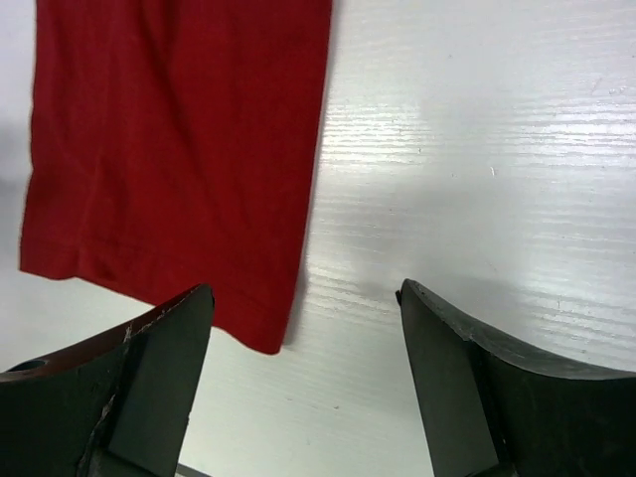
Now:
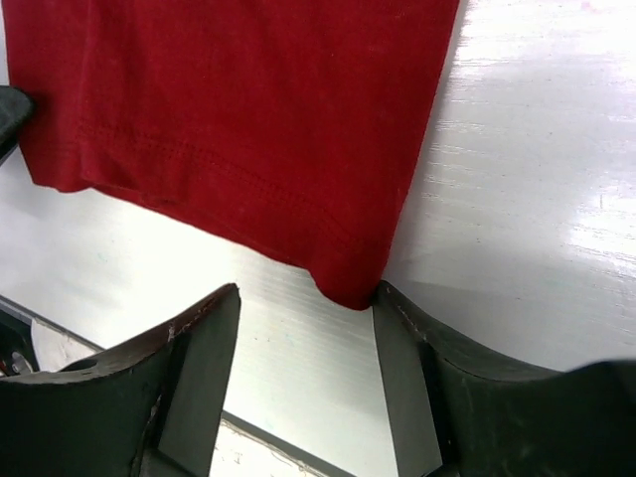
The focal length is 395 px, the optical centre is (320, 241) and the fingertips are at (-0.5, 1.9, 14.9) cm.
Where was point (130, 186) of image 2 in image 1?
[112, 279]
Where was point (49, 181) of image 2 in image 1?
[39, 271]
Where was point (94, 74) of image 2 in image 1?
[95, 207]
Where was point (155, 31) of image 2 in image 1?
[138, 184]
